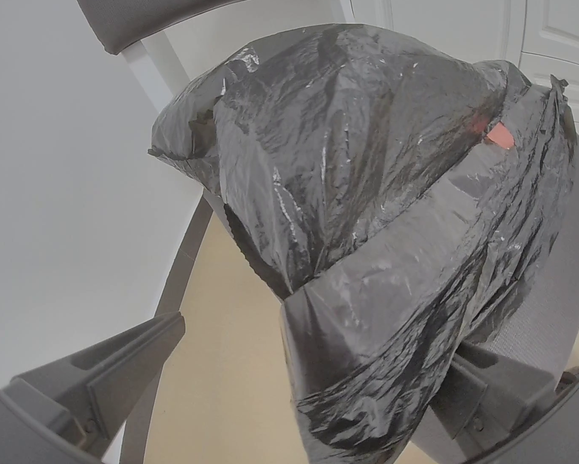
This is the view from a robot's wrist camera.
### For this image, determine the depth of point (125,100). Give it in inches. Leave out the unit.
17.4

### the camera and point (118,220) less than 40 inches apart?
Yes.

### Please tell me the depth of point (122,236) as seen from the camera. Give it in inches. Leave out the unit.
19.0

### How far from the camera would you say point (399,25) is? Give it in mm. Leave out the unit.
286

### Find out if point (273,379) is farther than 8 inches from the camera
Yes.

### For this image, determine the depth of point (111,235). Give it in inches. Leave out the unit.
17.7

